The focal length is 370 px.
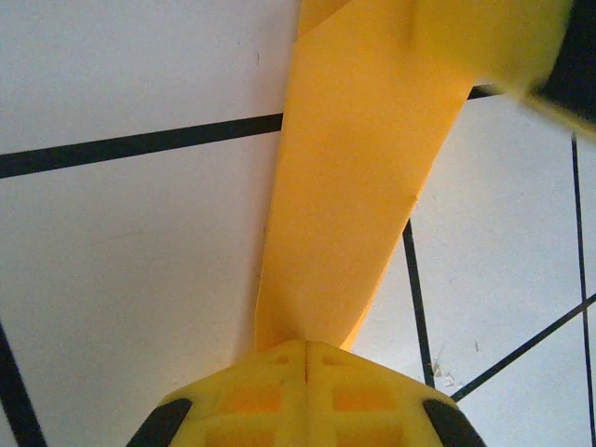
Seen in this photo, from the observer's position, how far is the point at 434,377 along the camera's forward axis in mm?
121

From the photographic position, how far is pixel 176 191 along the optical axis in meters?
0.078

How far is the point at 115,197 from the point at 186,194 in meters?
0.014

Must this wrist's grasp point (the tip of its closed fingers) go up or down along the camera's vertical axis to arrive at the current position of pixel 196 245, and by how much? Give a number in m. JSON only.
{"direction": "up", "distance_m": 0.030}

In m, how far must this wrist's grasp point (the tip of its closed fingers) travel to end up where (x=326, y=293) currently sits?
0.018

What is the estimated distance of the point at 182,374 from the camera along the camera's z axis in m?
0.081

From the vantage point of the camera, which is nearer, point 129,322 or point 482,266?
point 129,322

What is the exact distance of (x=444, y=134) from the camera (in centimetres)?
10.7

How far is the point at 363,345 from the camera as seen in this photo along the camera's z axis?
10.5 centimetres

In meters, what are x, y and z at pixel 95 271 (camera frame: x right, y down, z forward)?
(-0.039, 0.009, 0.072)

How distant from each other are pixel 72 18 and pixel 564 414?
0.225 meters

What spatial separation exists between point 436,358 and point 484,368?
0.091 ft

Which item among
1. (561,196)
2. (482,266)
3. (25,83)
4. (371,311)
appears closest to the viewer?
(25,83)

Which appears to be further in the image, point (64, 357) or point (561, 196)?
point (561, 196)

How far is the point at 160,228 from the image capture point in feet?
0.252

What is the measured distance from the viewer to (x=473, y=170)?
4.85 inches

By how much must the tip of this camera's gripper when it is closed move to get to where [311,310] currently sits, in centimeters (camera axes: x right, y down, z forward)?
(0.2, -1.2, 0.1)

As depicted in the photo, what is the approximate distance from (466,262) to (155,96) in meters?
0.107

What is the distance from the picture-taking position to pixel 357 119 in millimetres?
95

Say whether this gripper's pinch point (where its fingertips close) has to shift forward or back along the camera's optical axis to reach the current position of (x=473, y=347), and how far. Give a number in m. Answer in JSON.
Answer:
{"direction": "forward", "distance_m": 0.036}

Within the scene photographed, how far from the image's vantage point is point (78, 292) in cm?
7.0

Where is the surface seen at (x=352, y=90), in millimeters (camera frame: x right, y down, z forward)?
(14, -34, 93)

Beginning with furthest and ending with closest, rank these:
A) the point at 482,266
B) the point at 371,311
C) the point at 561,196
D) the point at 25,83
the point at 561,196 > the point at 482,266 > the point at 371,311 > the point at 25,83

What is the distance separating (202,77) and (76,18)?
0.024 metres

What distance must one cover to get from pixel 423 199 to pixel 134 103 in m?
0.083

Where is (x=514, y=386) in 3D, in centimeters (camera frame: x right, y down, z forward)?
(8.6, 6.4, 14.4)

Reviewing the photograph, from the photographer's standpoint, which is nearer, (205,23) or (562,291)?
(205,23)
